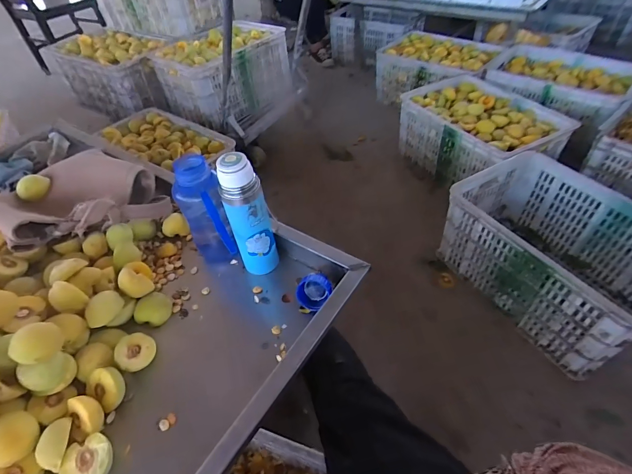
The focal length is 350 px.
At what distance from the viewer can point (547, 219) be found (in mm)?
1342

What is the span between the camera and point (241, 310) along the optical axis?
0.626 metres

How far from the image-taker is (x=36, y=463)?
1.473ft

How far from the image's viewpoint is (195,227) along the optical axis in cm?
68.7

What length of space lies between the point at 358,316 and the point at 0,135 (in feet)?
4.392

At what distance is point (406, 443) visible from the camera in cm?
54.1

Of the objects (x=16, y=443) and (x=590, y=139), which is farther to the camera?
(x=590, y=139)

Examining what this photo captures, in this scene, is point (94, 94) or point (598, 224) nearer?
point (598, 224)

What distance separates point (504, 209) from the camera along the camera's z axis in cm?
143.4

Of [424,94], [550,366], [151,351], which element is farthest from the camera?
[424,94]

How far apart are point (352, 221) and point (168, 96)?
1120mm

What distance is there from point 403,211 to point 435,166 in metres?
0.463

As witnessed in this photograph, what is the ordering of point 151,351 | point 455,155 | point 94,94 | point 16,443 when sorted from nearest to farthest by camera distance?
point 16,443
point 151,351
point 455,155
point 94,94

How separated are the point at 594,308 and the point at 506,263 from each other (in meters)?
0.236

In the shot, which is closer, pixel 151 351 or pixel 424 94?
pixel 151 351

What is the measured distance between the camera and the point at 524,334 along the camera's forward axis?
3.490ft

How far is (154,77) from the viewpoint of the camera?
169.7cm

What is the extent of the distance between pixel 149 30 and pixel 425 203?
5.353ft

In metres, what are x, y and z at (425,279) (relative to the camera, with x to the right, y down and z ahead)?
(0.329, 0.127, 1.061)

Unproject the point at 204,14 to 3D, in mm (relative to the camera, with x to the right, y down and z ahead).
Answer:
(-552, -1105, 1750)

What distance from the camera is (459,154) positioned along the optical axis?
1.359 m

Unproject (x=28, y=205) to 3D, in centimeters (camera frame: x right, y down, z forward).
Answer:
(-66.8, -7.4, 81.7)

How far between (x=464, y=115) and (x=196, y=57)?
1.200m
